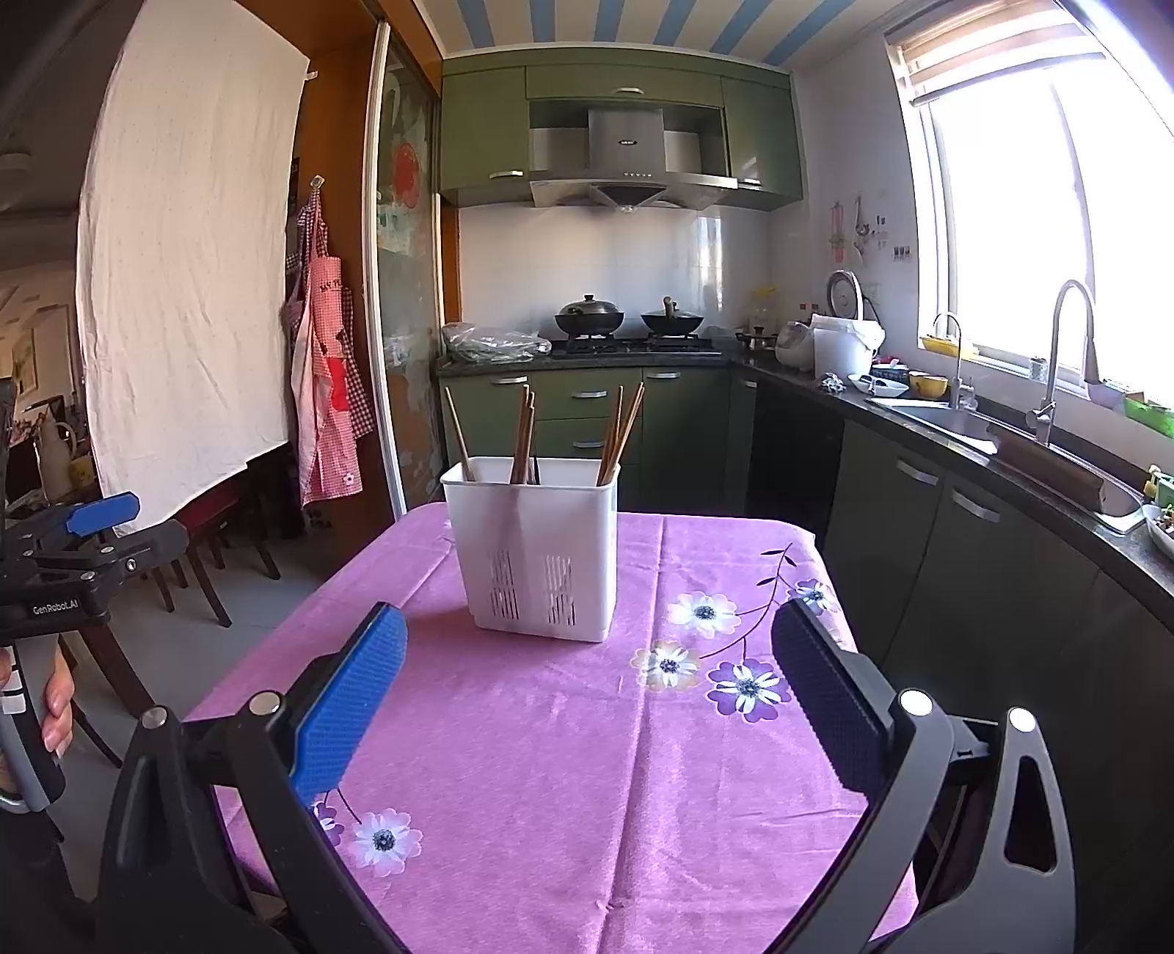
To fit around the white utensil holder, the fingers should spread 13.8 centimetres.
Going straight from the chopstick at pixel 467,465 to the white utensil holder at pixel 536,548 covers 10.2 centimetres.
